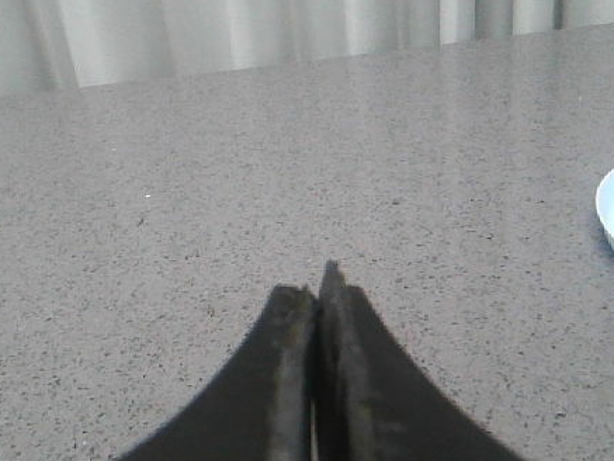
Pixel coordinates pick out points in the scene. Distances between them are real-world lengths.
Prompt: Based on this photo, what's the distance between the point at (250,302) and the point at (353,68)? No need to be exact.
Response: Approx. 406 mm

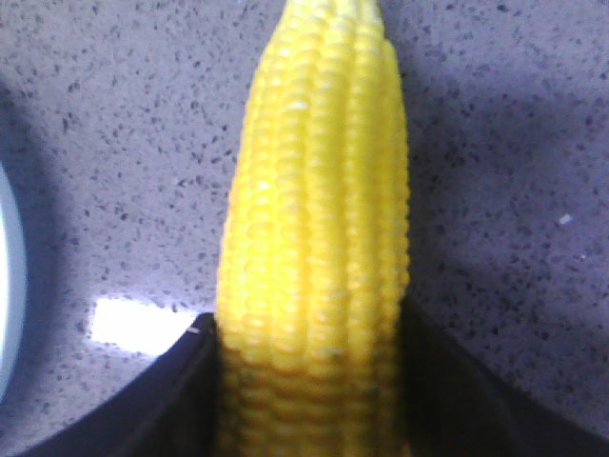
Prompt: Based on this photo, what's the distance between the point at (445,363) and the point at (365,93)? No need to be exact.
Response: Approx. 66 mm

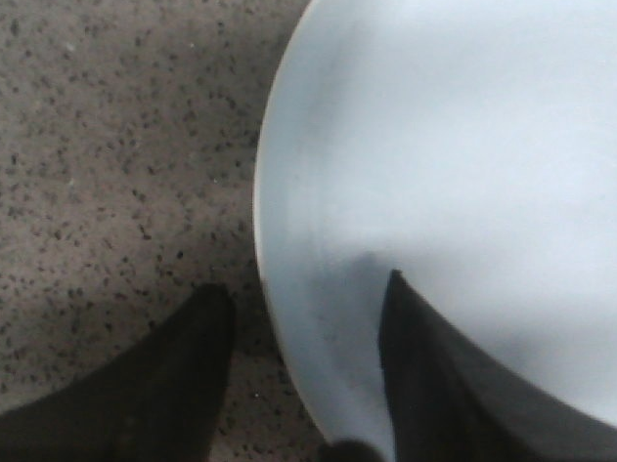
Prompt: Based on this photo, what's the distance between the point at (267,122) and the point at (505,420)? No need to be exact.
Response: Approx. 89 mm

